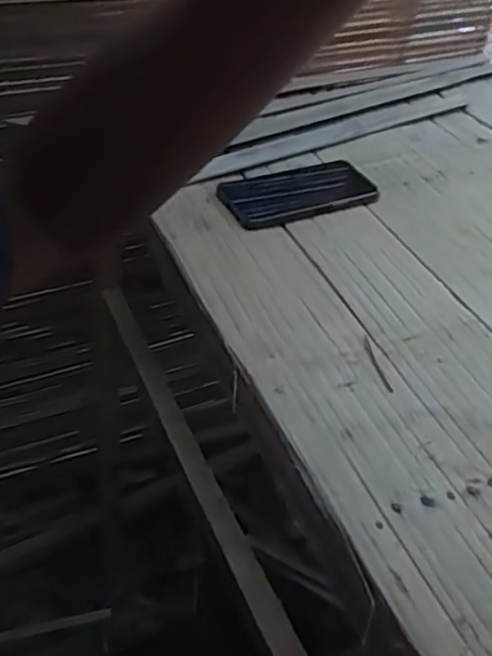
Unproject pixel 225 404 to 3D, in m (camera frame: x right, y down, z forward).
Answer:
(-0.041, 0.158, 1.402)

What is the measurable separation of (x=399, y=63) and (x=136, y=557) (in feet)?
3.145

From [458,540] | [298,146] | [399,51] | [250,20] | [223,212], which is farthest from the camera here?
[399,51]

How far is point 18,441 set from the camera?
1179 mm

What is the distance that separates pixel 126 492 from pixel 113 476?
0.039 m

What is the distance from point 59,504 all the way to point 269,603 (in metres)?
0.775

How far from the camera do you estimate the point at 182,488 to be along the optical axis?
4.262 ft

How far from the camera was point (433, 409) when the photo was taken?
49.5 centimetres

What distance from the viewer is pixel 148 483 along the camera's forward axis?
1315mm

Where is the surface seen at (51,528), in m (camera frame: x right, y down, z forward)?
(-0.351, 0.360, 1.254)

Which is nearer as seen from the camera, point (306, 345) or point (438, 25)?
point (306, 345)

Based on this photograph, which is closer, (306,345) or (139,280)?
(306,345)

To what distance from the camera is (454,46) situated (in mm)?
1006

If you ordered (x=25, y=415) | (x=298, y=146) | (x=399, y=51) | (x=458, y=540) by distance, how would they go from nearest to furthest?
(x=458, y=540)
(x=298, y=146)
(x=399, y=51)
(x=25, y=415)

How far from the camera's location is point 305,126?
31.83 inches

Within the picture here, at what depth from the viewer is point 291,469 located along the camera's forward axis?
0.458 m

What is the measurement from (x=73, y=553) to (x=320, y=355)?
2.886 feet

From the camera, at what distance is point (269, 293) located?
0.579 m

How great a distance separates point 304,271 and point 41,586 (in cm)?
86.1

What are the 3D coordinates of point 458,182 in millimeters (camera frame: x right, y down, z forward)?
(251, -171, 747)

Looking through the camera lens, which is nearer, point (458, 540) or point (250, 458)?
point (458, 540)

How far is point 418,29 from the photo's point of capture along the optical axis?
96.2 cm

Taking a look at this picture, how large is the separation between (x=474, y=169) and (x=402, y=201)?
0.130 meters
